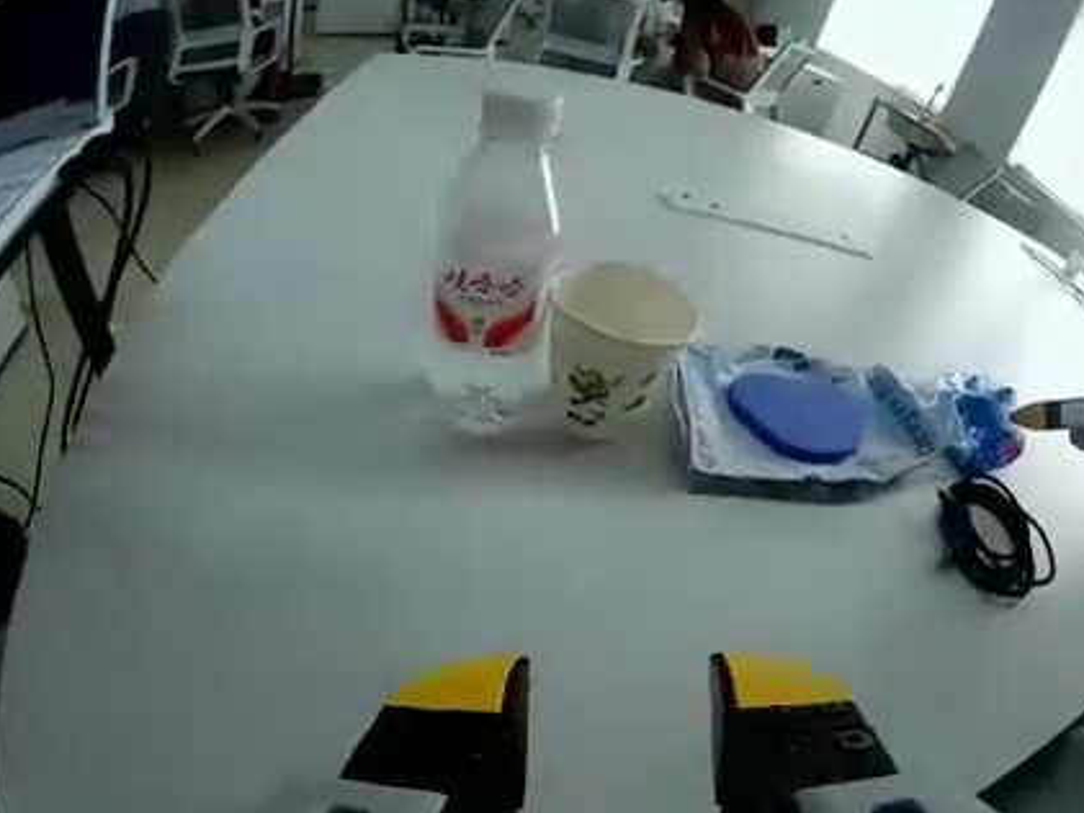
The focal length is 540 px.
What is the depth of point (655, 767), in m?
0.191
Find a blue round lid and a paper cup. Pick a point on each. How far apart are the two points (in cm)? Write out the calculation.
Blue round lid: at (802, 415), depth ≈ 34.5 cm
Paper cup: at (621, 346), depth ≈ 24.4 cm
Offset across the image ≈ 12.3 cm
Depth offset = 34.5 − 24.4 = 10.1 cm
Distance = √(offset across the image² + depth offset²) = √(12.3² + 10.1²) = 15.9 cm
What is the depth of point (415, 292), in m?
0.345
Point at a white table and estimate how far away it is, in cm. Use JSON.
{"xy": [297, 502], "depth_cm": 22.5}
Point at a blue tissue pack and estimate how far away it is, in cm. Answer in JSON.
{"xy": [971, 420], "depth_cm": 40.1}
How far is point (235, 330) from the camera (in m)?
0.281
